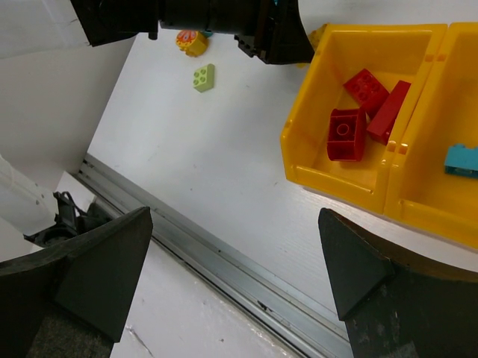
Q: Versus the teal brick at [461, 160], is the pale green brick at [202, 78] closer or farther in camera depth?
A: Farther.
Q: Based on the image, should the gripper go right or left to line up with the pale green brick at [202, 78]?
A: Left.
Q: Seen from the wrist camera, is moving the teal brick at [461, 160] toward the pale green brick at [202, 78] a move to the right or to the left?
A: Left.
